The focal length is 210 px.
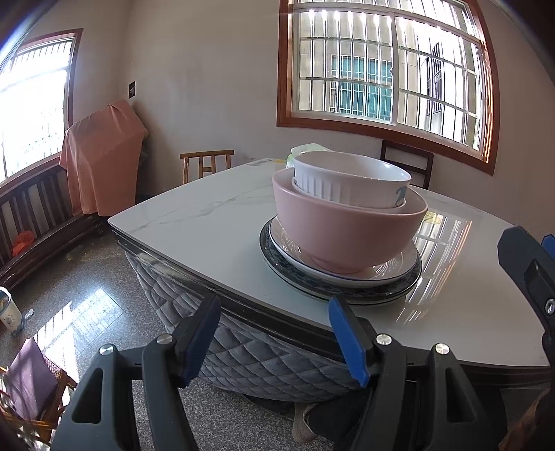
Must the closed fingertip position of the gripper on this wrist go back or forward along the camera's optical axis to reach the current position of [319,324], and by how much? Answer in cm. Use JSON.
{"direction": "forward", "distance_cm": 4.5}

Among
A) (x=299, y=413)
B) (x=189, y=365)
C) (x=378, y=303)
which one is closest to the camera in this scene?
(x=189, y=365)

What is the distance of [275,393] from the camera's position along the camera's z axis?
1.325ft

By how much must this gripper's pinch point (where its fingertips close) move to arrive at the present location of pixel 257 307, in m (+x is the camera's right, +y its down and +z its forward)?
(-0.015, 0.032, 0.071)

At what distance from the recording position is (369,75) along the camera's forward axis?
102.5 centimetres

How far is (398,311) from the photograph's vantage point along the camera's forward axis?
17.8cm

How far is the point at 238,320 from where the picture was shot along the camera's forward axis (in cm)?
22.6

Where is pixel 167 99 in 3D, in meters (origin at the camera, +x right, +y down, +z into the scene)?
(-1.004, -1.329, 1.507)

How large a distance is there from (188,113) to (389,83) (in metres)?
1.61

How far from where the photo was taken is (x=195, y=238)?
0.963 ft

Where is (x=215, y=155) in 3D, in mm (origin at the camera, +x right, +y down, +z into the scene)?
(-431, -620, 1441)

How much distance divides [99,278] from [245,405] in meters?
1.31

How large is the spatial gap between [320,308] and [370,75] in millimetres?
1585

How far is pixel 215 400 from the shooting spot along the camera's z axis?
0.62 meters

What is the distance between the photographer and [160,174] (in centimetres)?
197.3

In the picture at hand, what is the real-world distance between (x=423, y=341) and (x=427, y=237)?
0.783 ft

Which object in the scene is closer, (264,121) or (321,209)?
(321,209)

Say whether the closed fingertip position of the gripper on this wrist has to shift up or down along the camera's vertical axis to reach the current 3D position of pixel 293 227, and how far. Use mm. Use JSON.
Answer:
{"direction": "up", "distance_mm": 45}

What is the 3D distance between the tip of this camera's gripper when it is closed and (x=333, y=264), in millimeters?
62

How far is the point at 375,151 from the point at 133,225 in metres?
1.28

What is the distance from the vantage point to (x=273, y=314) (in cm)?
19.5

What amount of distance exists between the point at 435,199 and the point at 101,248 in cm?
227.1

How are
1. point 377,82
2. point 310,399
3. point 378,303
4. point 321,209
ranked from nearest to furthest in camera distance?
point 321,209
point 378,303
point 310,399
point 377,82

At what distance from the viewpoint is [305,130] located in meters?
1.24

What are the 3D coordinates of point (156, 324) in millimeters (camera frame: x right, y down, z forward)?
(-604, 434, 914)

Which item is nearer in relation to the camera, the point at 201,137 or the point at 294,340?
the point at 294,340
